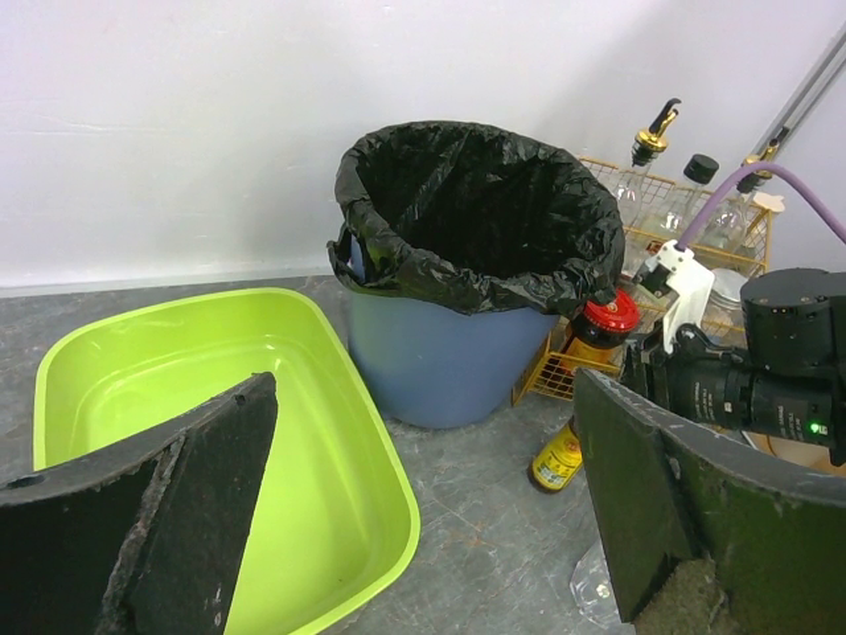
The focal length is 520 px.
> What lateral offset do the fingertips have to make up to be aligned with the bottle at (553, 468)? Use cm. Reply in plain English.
The lateral offset of the bottle at (553, 468) from the gripper fingertips is 13.4 cm right.
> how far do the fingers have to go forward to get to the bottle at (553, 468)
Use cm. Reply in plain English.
In the pointing direction, the distance still to close between the jaws and the bottle at (553, 468) is 15.3 cm.
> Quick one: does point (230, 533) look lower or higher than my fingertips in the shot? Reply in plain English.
In the shot, point (230, 533) appears lower than the fingertips.
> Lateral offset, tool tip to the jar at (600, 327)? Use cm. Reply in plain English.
The left-right offset of the jar at (600, 327) with respect to the end effector is 17.8 cm right.
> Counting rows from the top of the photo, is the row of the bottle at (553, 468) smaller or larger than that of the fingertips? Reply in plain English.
The row number is larger for the bottle at (553, 468).
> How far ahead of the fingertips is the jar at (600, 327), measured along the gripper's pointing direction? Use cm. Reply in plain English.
In the gripper's forward direction, the gap from the tips to the jar at (600, 327) measures 25.5 cm.
